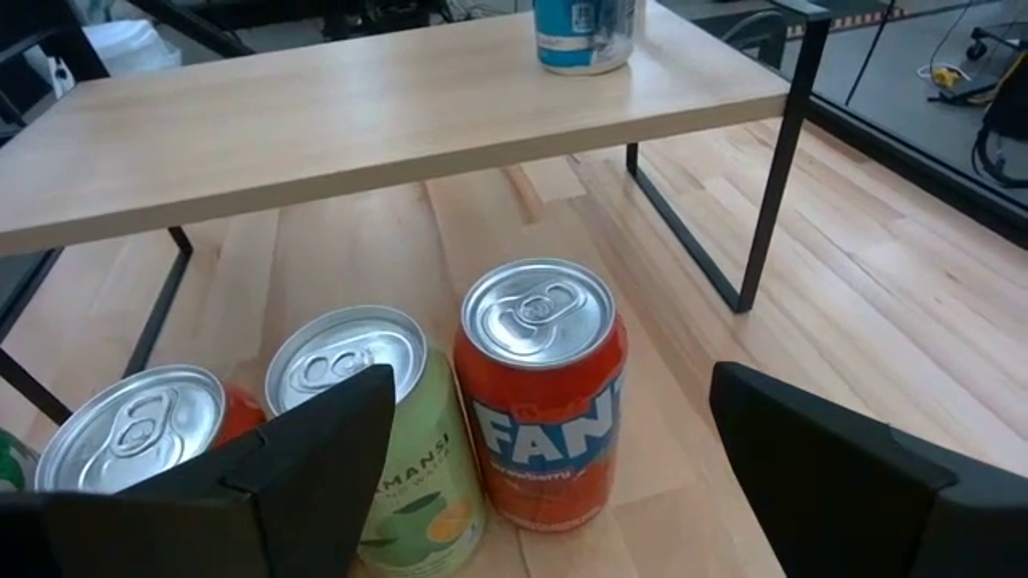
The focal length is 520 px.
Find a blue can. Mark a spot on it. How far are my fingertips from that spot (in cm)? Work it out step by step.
Where the fingertips would meet: pixel (561, 379), depth ≈ 10.9 cm
Blue can: pixel (583, 26), depth ≈ 26.9 cm
Ahead = object depth − fingertip depth = 26.9 − 10.9 = 16.0 cm
Right of the fingertips ≈ 2.7 cm
Down from the fingertips ≈ -15.6 cm
Straight-line distance = √(ahead² + right² + down²) = √(16.0² + 2.7² + (-15.6)²) = 22.5 cm
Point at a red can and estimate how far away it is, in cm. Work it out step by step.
Position in the image: (540, 350)
Opposite edges: (463, 394), (619, 394)
Apparent size = 619 − 463 = 156 px
Physical size ≈ 5.5 cm
Depth = focal length × physical size / apparent size = 520 × 5.5 / 156 = 18.3 cm
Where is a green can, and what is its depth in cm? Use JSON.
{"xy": [426, 516], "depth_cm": 19.6}
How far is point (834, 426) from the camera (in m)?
0.074
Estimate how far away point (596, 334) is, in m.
0.176
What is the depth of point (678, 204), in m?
0.427
